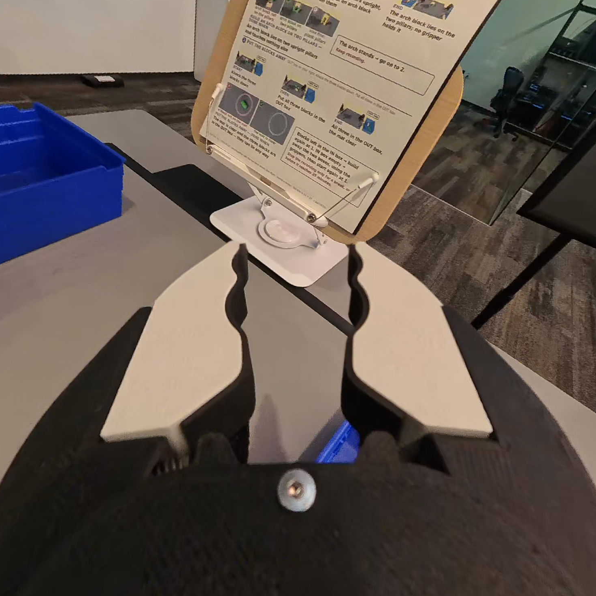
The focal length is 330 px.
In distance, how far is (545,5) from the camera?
13.923ft

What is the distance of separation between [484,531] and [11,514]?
7.1 centimetres

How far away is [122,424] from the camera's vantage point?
0.067m

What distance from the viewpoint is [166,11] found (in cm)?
258.6

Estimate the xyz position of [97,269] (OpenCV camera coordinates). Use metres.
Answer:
(-0.272, -0.043, 0.443)

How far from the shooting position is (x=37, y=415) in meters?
0.323

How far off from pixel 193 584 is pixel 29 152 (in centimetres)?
69.7

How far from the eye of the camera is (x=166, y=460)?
0.066 m

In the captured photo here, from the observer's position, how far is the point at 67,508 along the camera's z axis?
56 mm

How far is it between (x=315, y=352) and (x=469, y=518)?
0.396 meters

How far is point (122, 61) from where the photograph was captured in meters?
2.582

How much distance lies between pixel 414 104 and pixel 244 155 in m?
0.229

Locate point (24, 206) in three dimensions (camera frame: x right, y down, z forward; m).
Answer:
(-0.326, -0.111, 0.381)

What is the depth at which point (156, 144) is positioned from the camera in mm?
691

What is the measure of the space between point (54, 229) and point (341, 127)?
403 mm

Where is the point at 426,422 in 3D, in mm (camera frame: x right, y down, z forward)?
(25, 24, 66)

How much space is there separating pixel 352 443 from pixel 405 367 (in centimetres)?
33.2

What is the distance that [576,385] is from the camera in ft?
5.123
